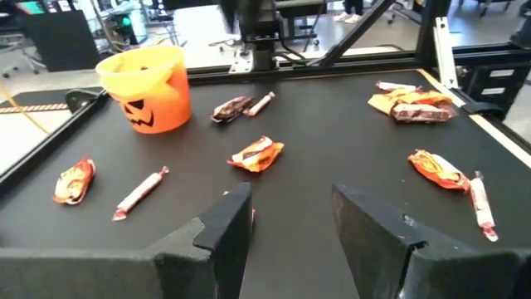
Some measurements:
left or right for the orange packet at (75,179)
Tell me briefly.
For the orange packet at (75,179), it's left.

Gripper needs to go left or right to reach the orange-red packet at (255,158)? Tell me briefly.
It's left for the orange-red packet at (255,158).

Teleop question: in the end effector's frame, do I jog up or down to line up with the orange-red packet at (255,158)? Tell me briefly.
Move down.

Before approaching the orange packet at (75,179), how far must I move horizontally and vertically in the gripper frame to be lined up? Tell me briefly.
Go 271 mm left and 103 mm down.

